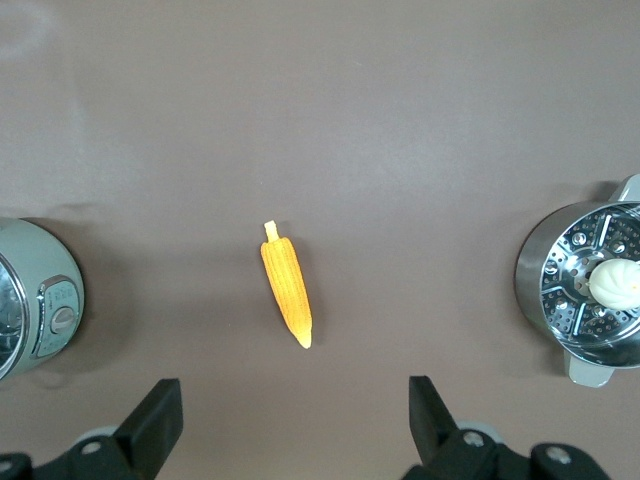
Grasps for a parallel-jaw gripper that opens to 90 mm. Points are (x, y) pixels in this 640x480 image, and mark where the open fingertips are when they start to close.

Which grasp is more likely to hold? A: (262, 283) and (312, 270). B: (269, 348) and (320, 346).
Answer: A

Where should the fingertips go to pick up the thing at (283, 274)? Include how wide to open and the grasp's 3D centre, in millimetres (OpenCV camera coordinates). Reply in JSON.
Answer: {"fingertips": [[269, 290], [309, 278]], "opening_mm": 68, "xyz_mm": [-52, 69, 621]}

